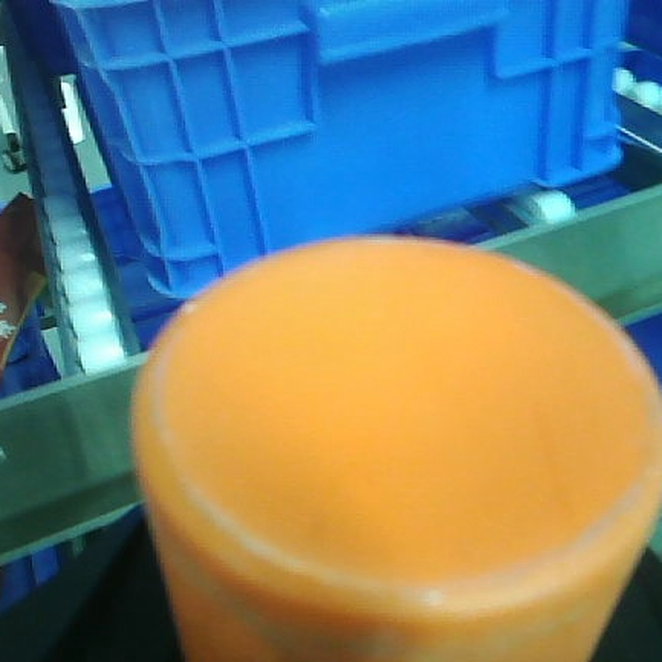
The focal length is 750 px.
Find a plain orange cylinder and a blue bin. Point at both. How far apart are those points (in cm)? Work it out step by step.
Plain orange cylinder: pixel (404, 476), depth ≈ 6.9 cm
Blue bin: pixel (337, 124), depth ≈ 40.9 cm
Offset across the image ≈ 12.8 cm
Depth offset = 40.9 − 6.9 = 34.0 cm
Straight-line distance = √(offset across the image² + depth offset²) = √(12.8² + 34.0²) = 36.3 cm
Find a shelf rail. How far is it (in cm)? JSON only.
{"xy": [16, 444], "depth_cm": 35.7}
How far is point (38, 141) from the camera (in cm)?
61.4
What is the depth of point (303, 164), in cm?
40.8
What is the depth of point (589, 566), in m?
0.064
